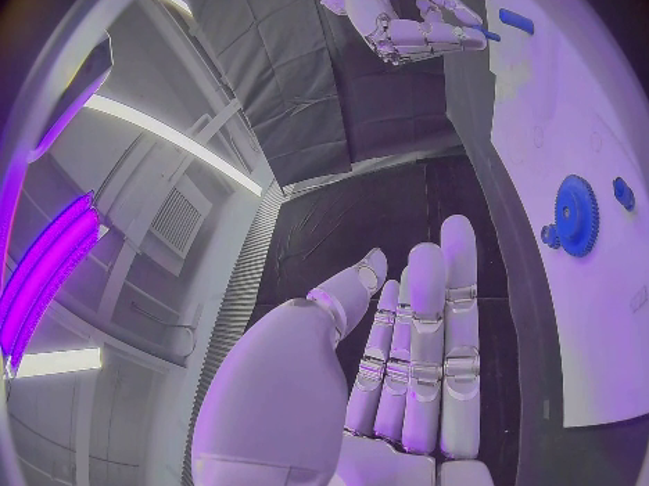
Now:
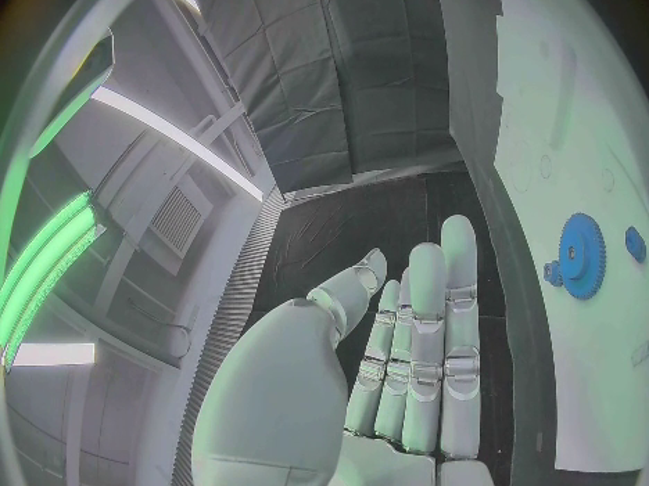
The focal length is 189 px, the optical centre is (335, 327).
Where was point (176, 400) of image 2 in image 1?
[184, 399]
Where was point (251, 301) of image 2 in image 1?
[254, 296]
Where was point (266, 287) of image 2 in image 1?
[269, 280]
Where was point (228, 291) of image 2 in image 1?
[231, 288]
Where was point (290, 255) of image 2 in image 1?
[292, 247]
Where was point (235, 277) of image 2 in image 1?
[237, 273]
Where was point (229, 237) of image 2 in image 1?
[230, 234]
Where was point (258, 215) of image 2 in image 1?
[258, 210]
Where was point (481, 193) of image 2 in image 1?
[480, 173]
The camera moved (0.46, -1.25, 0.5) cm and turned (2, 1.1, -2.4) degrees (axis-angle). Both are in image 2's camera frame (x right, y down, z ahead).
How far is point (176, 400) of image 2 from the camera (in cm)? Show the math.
Match in image 1: (184, 399)
Lens distortion: too large to triangulate
Estimated depth ≈ 108.5 cm
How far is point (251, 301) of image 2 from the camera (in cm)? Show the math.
Match in image 1: (254, 296)
Lens distortion: small
With the camera's turn undone = (254, 296) rotated by (-2, -1.1, 2.4) degrees = (251, 299)
Shift in y = 299 - 301 = -2 px, too small to triangulate
Estimated depth ≈ 118.1 cm
